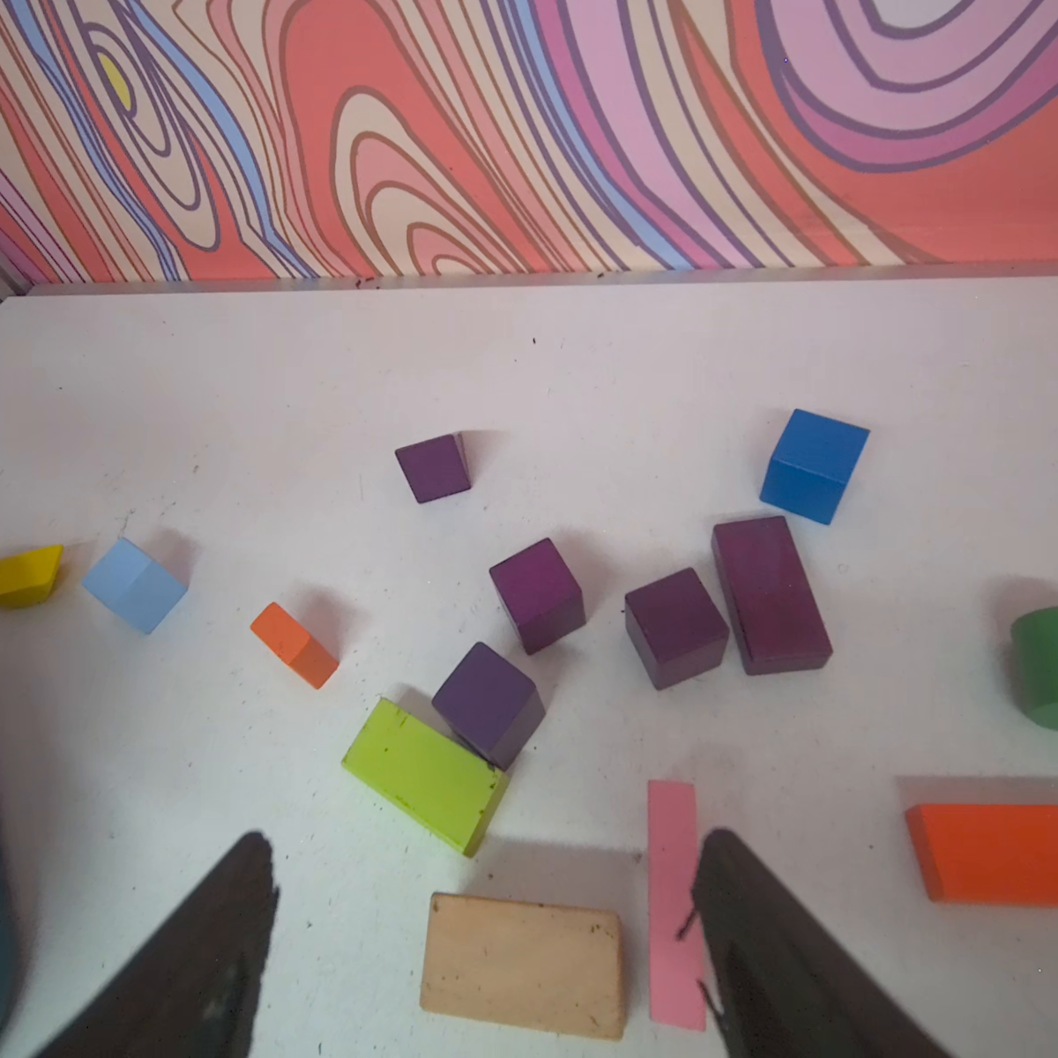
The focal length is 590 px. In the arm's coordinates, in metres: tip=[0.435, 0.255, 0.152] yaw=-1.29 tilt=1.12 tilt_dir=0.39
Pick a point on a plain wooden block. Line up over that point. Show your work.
Plain wooden block: at (526, 967)
Going straight down, the gripper lands at: (559, 934)
Offset right in the picture ≈ -0.010 m
Offset up in the picture ≈ -0.007 m
Picture right, in the arm's axes = (cos(yaw), sin(yaw)) = (cos(-1.29), sin(-1.29)) = (0.277, -0.961)
Picture up, in the arm's axes = (-sin(yaw), cos(yaw)) = (0.961, 0.277)
Move = offset right × picture right + offset up × picture up = -0.010 × (0.277, -0.961) + (-0.007) × (0.961, 0.277) = (-0.009, 0.008) m
Goal = tip + move = (0.435, 0.255) + (-0.009, 0.008) = (0.426, 0.263) m
Length of the move = √((-0.009)² + 0.008²) = 0.012 m
Already lined up (within 0.02 m)? 0.012 < 0.02, so yes
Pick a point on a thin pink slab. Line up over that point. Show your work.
Thin pink slab: at (672, 897)
Going straight down, the gripper lands at: (559, 934)
Offset right in the picture ≈ 0.035 m
Offset up in the picture ≈ 0.010 m
Picture right, in the arm's axes = (cos(yaw), sin(yaw)) = (cos(-1.29), sin(-1.29)) = (0.277, -0.961)
Picture up, in the arm's axes = (-sin(yaw), cos(yaw)) = (0.961, 0.277)
Move = offset right × picture right + offset up × picture up = 0.035 × (0.277, -0.961) + 0.010 × (0.961, 0.277) = (0.019, -0.031) m
Goal = tip + move = (0.435, 0.255) + (0.019, -0.031) = (0.454, 0.224) m
Length of the move = √(0.019² + (-0.031)²) = 0.036 m
Already lined up (within 0.02 m)? 0.036 ≥ 0.02, so no
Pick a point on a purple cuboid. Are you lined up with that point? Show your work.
Purple cuboid: at (769, 597)
Going straight down, the gripper lands at: (559, 934)
Offset right in the picture ≈ 0.090 m
Offset up in the picture ≈ 0.106 m
Picture right, in the arm's axes = (cos(yaw), sin(yaw)) = (cos(-1.29), sin(-1.29)) = (0.277, -0.961)
Picture up, in the arm's axes = (-sin(yaw), cos(yaw)) = (0.961, 0.277)
Move = offset right × picture right + offset up × picture up = 0.090 × (0.277, -0.961) + 0.106 × (0.961, 0.277) = (0.127, -0.057) m
Goal = tip + move = (0.435, 0.255) + (0.127, -0.057) = (0.562, 0.198) m
Length of the move = √(0.127² + (-0.057)²) = 0.139 m
Lined up (within 0.02 m)? 0.139 ≥ 0.02, so no
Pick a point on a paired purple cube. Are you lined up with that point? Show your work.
Paired purple cube: at (676, 628)
Going straight down, the gripper lands at: (559, 934)
Offset right in the picture ≈ 0.050 m
Offset up in the picture ≈ 0.092 m
Picture right, in the arm's axes = (cos(yaw), sin(yaw)) = (cos(-1.29), sin(-1.29)) = (0.277, -0.961)
Picture up, in the arm's axes = (-sin(yaw), cos(yaw)) = (0.961, 0.277)
Move = offset right × picture right + offset up × picture up = 0.050 × (0.277, -0.961) + 0.092 × (0.961, 0.277) = (0.102, -0.023) m
Goal = tip + move = (0.435, 0.255) + (0.102, -0.023) = (0.537, 0.232) m
Length of the move = √(0.102² + (-0.023)²) = 0.105 m
Lined up (within 0.02 m)? 0.105 ≥ 0.02, so no
